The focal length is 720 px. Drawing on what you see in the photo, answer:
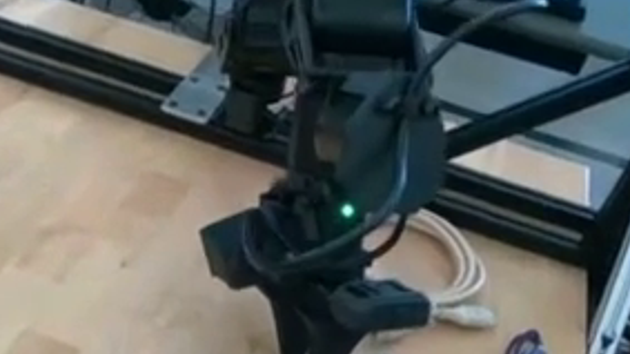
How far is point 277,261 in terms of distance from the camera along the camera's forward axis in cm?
45.7

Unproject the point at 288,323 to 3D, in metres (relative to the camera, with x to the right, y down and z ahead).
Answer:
(-0.020, 0.109, 0.524)

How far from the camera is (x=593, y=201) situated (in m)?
0.783

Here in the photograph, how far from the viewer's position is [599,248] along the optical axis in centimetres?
69.6

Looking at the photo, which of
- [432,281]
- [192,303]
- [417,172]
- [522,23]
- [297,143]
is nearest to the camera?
[417,172]

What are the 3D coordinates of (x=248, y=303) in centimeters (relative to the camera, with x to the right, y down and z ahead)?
(-5.6, 10.5, 58.8)

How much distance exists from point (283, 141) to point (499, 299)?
0.854 feet

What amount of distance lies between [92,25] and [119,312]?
1.469ft

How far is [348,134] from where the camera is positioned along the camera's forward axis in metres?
0.413

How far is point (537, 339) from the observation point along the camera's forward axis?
2.017 ft

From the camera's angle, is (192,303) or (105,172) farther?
(105,172)

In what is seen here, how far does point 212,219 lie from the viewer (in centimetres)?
66.1

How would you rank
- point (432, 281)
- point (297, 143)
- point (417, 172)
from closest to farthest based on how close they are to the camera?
point (417, 172) → point (297, 143) → point (432, 281)

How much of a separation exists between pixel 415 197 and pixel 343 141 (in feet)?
0.167

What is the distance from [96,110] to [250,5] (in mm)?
205

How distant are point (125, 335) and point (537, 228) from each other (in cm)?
41.6

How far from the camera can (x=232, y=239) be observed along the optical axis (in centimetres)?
47.0

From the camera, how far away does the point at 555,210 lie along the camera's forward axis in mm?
744

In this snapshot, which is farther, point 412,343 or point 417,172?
point 412,343

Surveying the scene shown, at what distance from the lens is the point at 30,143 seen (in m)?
0.689

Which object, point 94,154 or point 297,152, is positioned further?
point 94,154

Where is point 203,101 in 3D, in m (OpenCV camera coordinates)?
(-0.118, -0.078, 0.766)

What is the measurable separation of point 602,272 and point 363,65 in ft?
1.211
